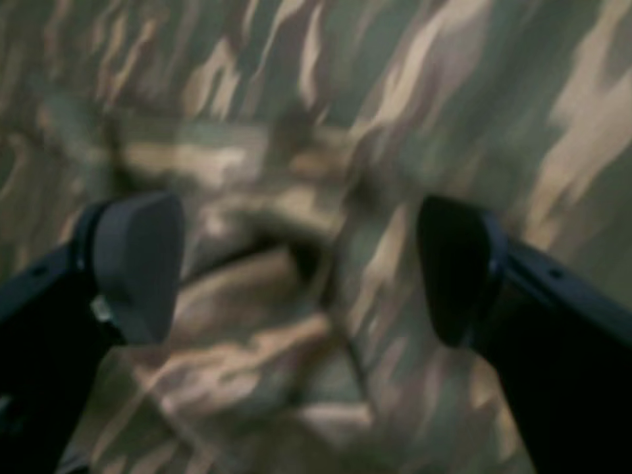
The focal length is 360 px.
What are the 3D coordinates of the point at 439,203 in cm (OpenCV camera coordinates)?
(3.0, -0.8, 8.9)

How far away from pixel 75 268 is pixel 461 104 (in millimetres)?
132

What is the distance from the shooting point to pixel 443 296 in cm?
8.5

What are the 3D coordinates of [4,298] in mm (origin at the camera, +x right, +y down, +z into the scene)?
(-52, 10, 58)

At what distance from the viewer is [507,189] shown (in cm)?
12.9

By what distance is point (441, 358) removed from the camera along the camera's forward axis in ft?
0.458

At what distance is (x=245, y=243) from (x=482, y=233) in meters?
0.117

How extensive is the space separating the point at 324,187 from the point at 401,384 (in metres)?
0.086

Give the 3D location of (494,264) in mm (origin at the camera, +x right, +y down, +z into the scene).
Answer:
(33, 5, 69)

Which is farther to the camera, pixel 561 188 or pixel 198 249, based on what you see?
pixel 198 249

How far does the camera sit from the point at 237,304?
0.150 metres

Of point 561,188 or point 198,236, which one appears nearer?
point 561,188

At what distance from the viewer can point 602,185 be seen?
0.391ft

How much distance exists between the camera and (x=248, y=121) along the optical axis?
0.559 ft

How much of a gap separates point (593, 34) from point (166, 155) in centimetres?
17.8

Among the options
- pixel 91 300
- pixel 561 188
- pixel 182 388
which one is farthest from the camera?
pixel 182 388

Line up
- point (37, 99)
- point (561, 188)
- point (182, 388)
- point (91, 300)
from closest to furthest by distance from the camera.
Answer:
point (91, 300) < point (561, 188) < point (182, 388) < point (37, 99)

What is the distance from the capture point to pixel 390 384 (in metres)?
0.146

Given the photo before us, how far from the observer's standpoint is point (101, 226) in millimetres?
69

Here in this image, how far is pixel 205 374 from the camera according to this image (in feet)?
0.551

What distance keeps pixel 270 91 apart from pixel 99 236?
4.73 inches

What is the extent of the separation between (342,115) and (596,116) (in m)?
0.086
